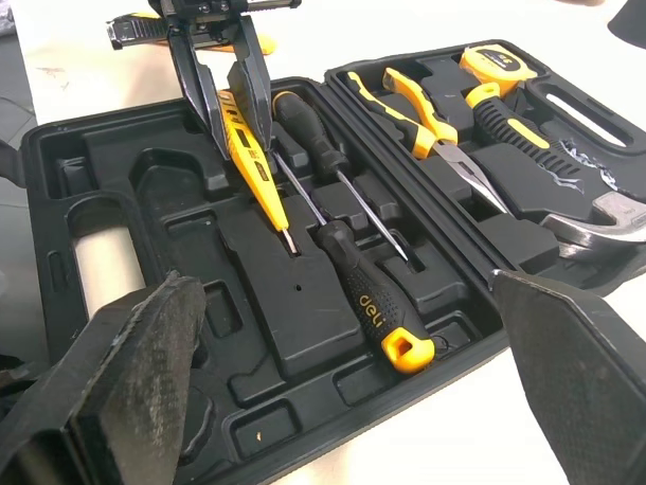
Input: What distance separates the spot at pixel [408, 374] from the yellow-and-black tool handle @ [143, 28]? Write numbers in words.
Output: twenty-four centimetres
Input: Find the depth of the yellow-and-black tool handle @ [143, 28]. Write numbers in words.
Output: twenty-four centimetres
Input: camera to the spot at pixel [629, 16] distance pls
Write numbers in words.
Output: forty-six centimetres
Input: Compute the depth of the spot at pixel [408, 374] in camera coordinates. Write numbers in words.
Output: eighteen centimetres
